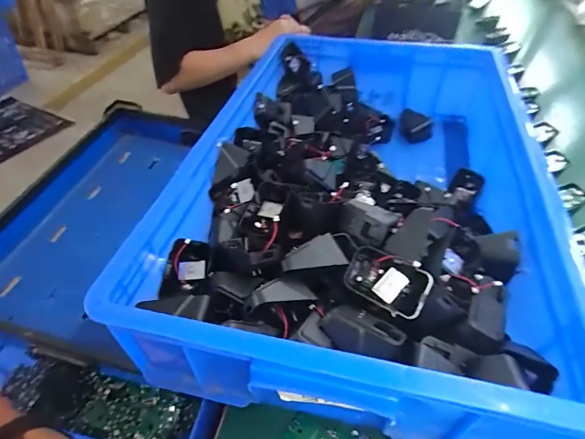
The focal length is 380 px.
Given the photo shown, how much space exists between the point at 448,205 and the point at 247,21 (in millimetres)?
881

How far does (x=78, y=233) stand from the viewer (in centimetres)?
78.7

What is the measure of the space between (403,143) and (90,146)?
2.473ft

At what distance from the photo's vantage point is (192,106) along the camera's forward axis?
101.6 cm

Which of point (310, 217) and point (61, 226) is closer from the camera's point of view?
point (310, 217)

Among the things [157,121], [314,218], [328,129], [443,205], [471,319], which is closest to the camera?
[471,319]

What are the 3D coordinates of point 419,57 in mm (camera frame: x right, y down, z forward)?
(242, -307, 746)

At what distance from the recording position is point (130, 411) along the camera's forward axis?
0.621 m

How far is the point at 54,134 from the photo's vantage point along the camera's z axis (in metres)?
2.119

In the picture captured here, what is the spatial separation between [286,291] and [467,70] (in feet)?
1.952

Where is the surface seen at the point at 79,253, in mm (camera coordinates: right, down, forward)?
(-438, 69, 759)

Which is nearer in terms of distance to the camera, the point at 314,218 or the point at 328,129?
the point at 314,218

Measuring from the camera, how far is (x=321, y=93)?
0.722m

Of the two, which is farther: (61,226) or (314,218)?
(61,226)

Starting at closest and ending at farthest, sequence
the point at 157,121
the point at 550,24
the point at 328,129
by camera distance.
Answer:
the point at 328,129, the point at 157,121, the point at 550,24

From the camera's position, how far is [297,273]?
0.348 m

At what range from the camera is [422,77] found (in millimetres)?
755

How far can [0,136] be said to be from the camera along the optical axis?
199.5 cm

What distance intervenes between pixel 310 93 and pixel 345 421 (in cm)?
56.5

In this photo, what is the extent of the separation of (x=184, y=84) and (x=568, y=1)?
67.85 inches

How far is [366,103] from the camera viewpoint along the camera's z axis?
768mm

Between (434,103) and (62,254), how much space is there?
803 millimetres

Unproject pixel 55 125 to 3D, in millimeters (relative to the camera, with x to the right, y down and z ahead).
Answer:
(-1331, -524, 2123)
